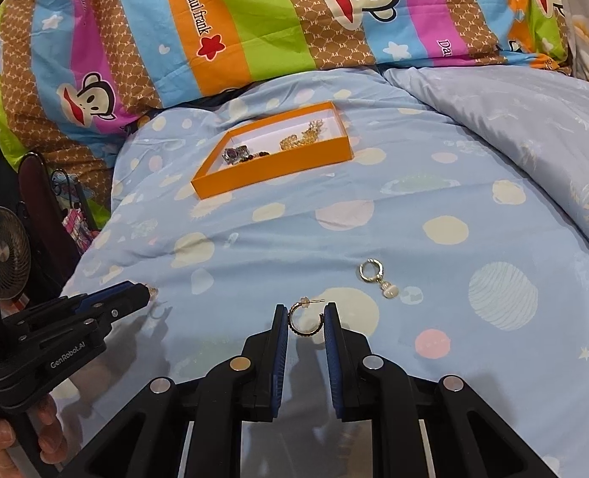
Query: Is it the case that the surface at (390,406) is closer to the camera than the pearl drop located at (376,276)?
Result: yes
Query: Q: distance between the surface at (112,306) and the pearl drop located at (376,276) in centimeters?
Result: 17.9
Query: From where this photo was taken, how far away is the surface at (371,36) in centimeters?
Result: 47.7
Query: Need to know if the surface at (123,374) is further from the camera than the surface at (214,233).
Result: no
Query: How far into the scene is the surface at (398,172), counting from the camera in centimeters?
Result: 24.4
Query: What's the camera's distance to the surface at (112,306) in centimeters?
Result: 14.4
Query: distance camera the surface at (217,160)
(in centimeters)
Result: 40.3
